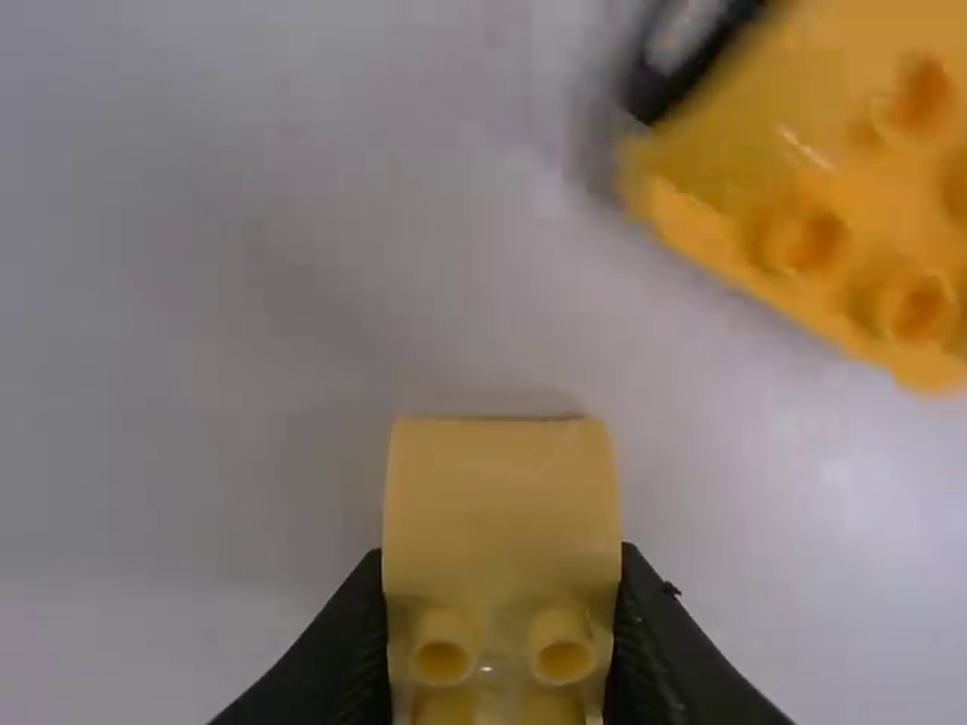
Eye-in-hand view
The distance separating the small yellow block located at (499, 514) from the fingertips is 1.0 inches.
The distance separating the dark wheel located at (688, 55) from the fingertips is 3.1 inches.
